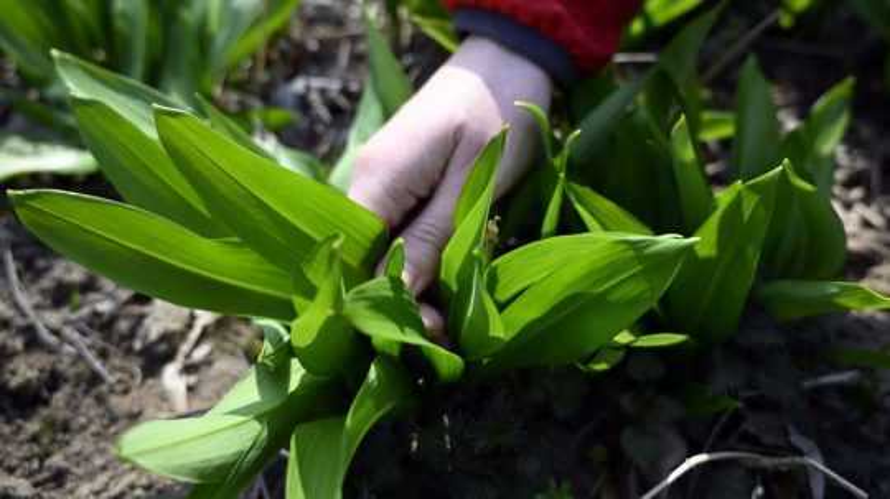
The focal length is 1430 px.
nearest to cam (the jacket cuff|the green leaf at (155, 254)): green leaf
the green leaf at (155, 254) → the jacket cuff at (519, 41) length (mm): 297
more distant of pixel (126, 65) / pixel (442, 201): pixel (126, 65)
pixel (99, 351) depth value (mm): 1033
